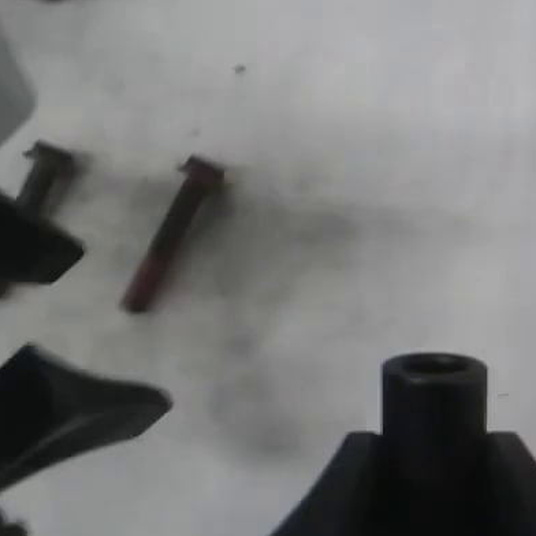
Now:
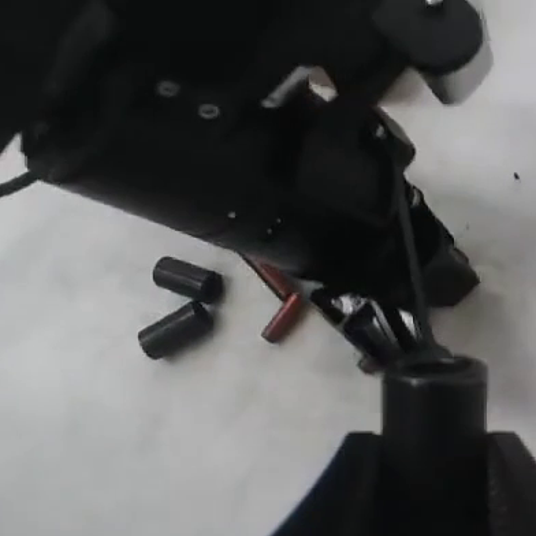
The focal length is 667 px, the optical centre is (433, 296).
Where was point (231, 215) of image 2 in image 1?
moved
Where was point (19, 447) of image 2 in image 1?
out of view
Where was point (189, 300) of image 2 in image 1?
out of view
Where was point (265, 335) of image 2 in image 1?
out of view
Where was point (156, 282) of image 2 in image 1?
out of view
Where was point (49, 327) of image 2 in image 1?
out of view
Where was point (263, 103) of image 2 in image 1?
moved
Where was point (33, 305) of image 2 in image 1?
out of view
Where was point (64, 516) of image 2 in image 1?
out of view
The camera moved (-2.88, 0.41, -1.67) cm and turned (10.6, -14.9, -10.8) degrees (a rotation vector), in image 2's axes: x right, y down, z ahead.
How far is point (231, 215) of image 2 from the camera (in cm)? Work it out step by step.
In image 1: it moved, so can't triangulate
Depth ≈ 20.1 cm
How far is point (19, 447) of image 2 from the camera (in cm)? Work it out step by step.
In image 1: out of view, so can't triangulate
Depth ≈ 36.9 cm
